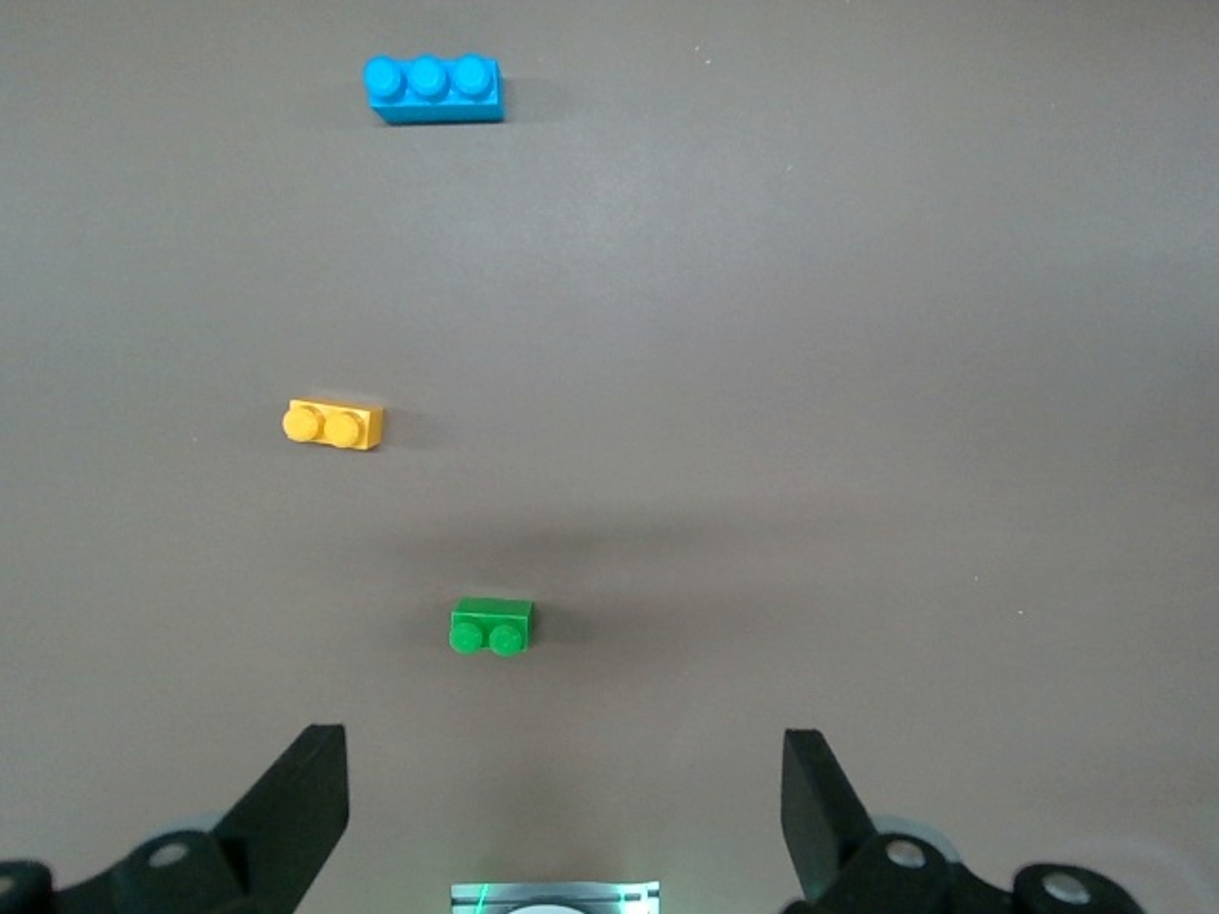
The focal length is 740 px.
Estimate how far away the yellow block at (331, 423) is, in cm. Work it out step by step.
True size ~ 7.1 cm
Edges: (284, 418), (381, 429)
Size in pixels = sqrt((381 - 284)**2 + (429 - 418)**2) = 98 px
Distance from the camera = focal length * true size / size in pixels = 740 * 7.1 / 98 = 53.6 cm
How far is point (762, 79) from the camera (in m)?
0.573
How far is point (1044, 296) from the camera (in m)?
0.605
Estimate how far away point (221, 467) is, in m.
0.618
